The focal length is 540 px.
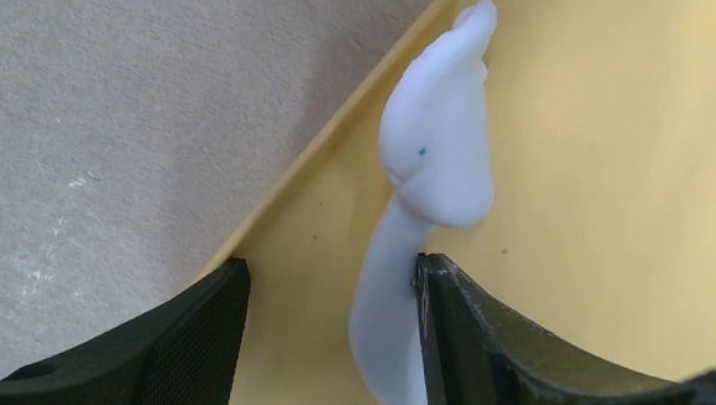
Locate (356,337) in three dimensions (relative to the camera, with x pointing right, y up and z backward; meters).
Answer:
(0.000, -0.039, -0.159)

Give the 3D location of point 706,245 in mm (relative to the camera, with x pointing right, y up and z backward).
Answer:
(112, -14, -169)

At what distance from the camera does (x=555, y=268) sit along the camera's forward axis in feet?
0.540

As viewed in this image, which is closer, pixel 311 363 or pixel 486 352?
pixel 486 352

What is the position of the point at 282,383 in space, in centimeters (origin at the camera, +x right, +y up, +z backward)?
(-2.2, -5.3, -16.1)

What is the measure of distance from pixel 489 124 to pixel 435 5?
3.8 cm

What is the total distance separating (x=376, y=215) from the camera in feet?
0.513

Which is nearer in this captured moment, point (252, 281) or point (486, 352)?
point (486, 352)

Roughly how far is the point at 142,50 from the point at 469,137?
92 millimetres

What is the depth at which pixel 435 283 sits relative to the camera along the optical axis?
0.443 ft

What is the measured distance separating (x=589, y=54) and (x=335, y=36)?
7.6cm

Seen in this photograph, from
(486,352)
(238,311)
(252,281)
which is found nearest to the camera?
(486,352)

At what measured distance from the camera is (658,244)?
0.167 m

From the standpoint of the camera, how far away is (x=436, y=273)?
0.451 ft

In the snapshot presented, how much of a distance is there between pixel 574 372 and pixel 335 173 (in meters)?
0.092

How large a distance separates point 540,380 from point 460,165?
8.1 cm

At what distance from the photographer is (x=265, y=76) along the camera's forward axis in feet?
0.487

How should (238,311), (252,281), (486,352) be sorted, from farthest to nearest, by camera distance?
(252,281)
(238,311)
(486,352)

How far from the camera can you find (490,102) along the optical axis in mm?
155

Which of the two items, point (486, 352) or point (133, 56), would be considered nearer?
point (486, 352)

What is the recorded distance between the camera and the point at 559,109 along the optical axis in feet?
0.515

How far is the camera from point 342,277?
15.8 cm
